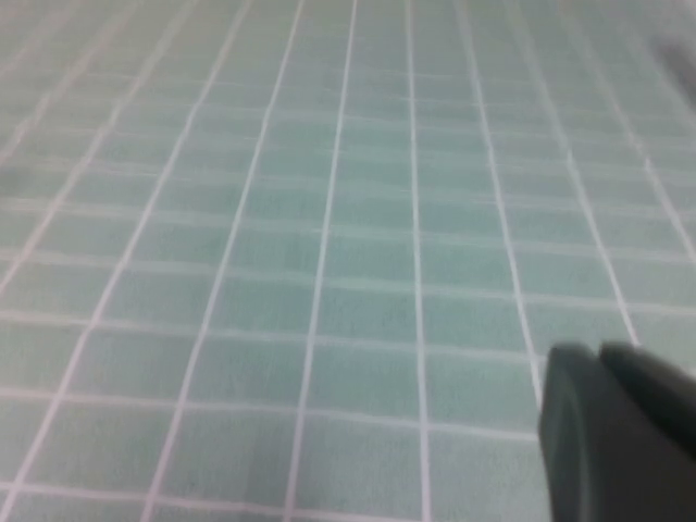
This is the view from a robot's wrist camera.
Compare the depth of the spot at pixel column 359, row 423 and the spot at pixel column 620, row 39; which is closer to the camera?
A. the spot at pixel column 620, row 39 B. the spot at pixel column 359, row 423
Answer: B.
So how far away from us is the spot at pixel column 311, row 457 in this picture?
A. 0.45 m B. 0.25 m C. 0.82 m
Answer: B.
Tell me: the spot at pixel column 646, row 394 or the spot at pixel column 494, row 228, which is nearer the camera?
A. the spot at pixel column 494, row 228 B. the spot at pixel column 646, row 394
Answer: B.
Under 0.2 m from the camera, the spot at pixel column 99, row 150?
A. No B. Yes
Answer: A.
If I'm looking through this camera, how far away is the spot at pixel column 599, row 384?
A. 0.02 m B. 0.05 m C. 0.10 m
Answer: C.
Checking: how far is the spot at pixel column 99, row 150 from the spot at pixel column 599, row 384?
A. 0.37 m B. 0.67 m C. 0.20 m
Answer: A.
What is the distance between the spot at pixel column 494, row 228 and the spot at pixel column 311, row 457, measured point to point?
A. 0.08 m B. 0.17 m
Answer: B.
